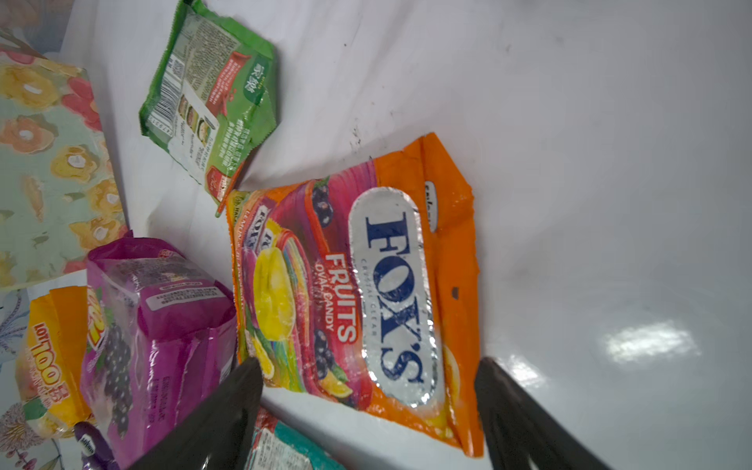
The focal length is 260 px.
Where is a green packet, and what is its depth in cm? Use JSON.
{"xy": [207, 114], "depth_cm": 19.4}
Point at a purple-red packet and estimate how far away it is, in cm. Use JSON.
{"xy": [160, 348], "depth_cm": 16.3}
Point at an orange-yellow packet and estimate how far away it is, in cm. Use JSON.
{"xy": [356, 266], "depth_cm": 12.7}
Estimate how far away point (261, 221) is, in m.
0.159
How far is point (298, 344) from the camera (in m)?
0.145
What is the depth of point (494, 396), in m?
0.082
